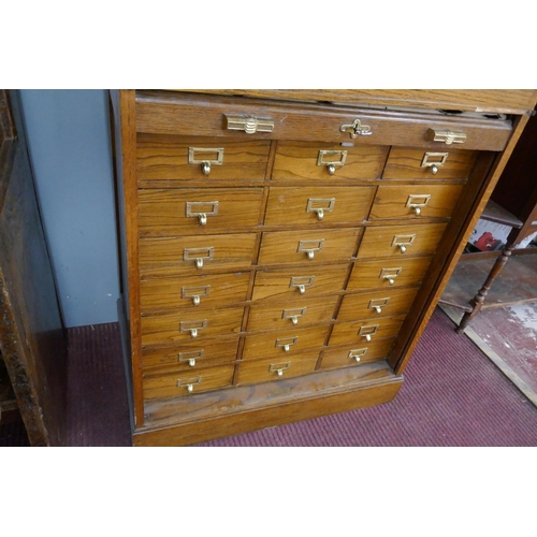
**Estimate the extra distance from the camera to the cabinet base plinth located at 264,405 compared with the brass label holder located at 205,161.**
0.52 m.

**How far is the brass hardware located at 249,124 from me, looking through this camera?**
1.31 m.

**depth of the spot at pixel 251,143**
1.41 m.

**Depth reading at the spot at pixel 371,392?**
2.07 m.

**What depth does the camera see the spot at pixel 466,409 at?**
2.18 m.

